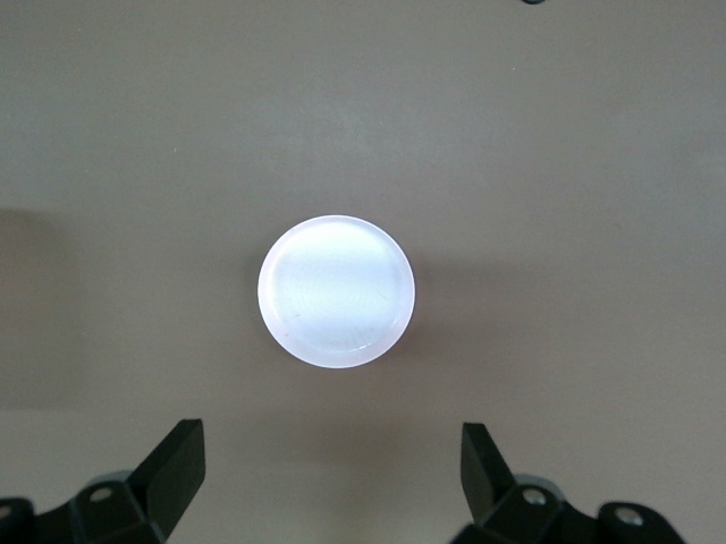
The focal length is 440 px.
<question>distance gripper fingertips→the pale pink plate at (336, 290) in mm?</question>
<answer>372 mm.</answer>
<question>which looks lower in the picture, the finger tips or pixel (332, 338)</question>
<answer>The finger tips.</answer>
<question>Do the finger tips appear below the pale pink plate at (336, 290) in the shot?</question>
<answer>Yes.</answer>
